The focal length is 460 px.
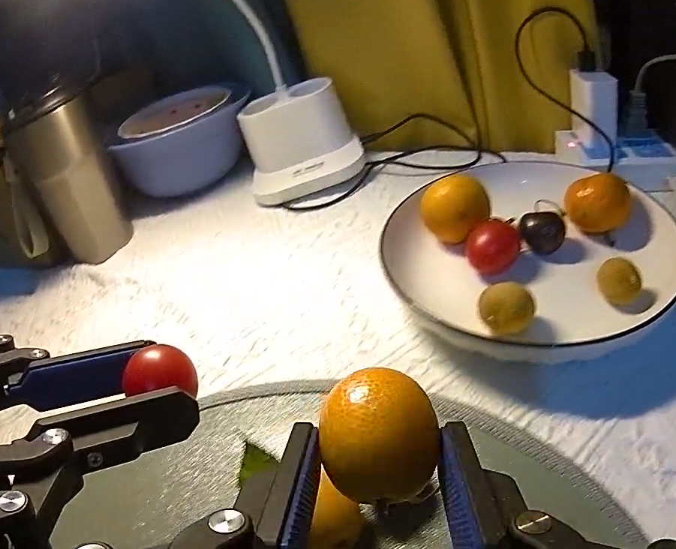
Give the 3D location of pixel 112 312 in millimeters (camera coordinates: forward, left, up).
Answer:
(319, 171, -25)

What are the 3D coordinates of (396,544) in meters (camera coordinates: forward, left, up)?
(0.150, -0.020, -0.100)

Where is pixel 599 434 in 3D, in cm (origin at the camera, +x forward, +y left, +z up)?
(16.5, -11.0, -6.7)

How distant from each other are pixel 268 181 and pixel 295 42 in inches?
5.61

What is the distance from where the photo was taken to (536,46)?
0.313m

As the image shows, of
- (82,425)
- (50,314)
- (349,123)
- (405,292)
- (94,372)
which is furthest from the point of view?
(349,123)

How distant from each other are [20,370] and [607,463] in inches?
9.05

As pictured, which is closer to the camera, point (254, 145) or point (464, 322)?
point (464, 322)

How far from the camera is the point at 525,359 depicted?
0.622 ft

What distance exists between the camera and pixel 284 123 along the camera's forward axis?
0.391 m

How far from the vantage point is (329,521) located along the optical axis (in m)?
0.141

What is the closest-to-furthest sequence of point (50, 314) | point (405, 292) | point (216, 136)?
point (405, 292), point (50, 314), point (216, 136)

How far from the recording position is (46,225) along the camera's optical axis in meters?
0.362

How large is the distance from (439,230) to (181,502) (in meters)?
0.204

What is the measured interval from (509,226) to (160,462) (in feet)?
0.730

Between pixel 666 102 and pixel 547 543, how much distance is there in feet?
1.182

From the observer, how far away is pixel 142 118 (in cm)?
45.0

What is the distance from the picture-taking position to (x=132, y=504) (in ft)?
0.614

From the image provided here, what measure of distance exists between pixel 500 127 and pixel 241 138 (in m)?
0.246

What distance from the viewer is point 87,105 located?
32.7cm

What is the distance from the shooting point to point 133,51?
1.534 feet

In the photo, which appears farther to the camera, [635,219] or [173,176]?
[173,176]

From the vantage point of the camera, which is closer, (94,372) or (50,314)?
(94,372)
